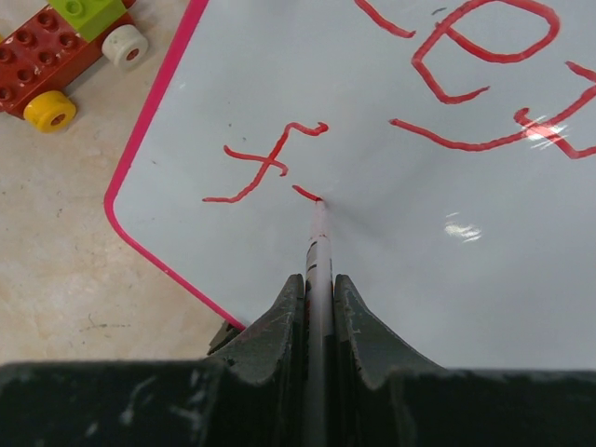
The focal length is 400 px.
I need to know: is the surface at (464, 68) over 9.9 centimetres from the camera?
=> Yes.
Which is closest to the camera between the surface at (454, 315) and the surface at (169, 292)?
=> The surface at (454, 315).
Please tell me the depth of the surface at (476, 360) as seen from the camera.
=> About 21.2 centimetres.
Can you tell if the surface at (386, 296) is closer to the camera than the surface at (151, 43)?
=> Yes.
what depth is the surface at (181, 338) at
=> About 29.7 centimetres.
